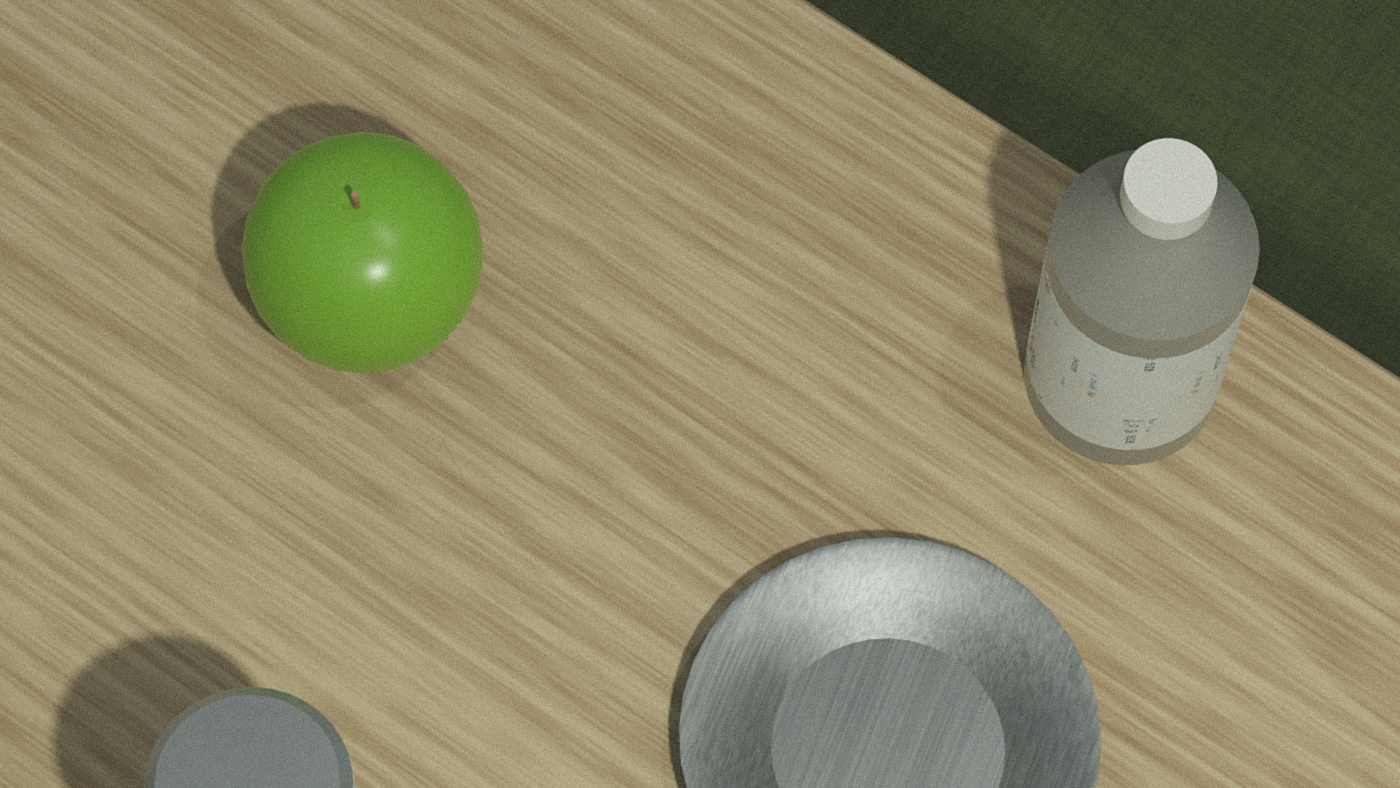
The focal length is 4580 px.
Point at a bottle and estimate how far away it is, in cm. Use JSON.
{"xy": [1139, 303], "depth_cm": 149.7}
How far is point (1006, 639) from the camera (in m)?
1.570
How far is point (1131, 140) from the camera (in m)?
2.687
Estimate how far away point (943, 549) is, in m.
1.575
